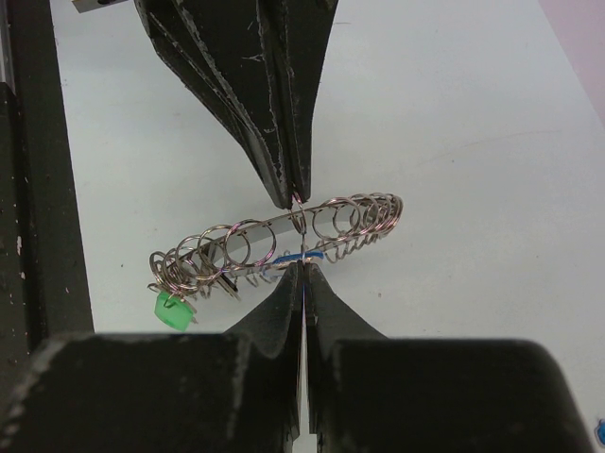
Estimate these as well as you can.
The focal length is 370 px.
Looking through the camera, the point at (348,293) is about 14.0in away.
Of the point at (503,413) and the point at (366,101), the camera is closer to the point at (503,413).
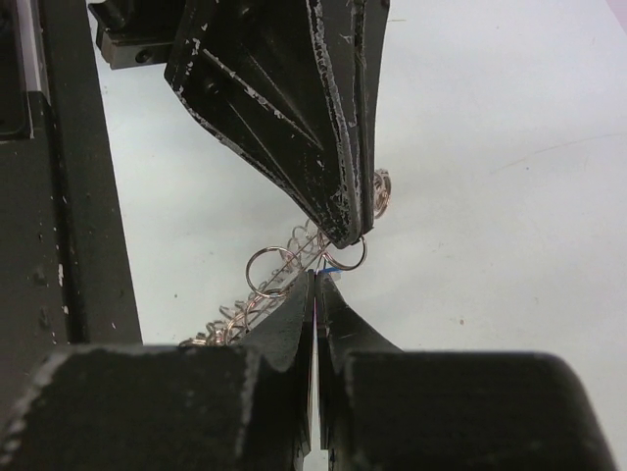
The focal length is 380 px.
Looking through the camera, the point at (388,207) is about 13.9in away.
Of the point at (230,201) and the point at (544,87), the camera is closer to the point at (230,201).
